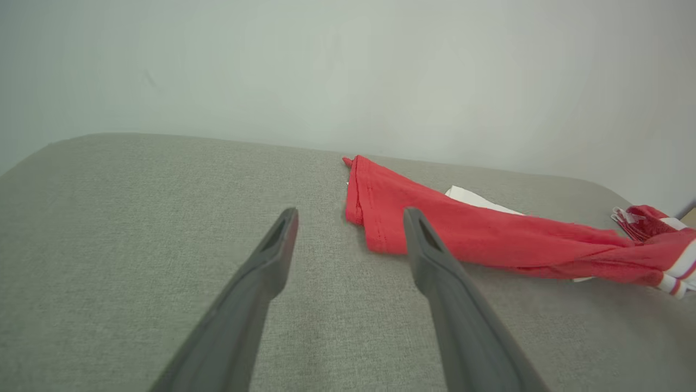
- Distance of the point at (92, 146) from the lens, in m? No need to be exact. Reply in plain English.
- Measured from the camera, the point at (92, 146) is 0.32 metres away.
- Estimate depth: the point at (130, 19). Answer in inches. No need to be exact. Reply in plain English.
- The point at (130, 19) sits 16 inches from the camera.
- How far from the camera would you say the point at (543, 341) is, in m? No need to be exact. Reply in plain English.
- Looking through the camera, the point at (543, 341) is about 0.21 metres away.
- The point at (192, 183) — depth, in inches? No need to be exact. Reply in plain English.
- The z-distance from the camera to the point at (192, 183) is 11 inches.
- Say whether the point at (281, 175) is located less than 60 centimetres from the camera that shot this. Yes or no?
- yes
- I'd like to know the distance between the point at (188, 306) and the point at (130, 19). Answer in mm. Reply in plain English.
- The point at (188, 306) and the point at (130, 19) sit about 463 millimetres from each other.
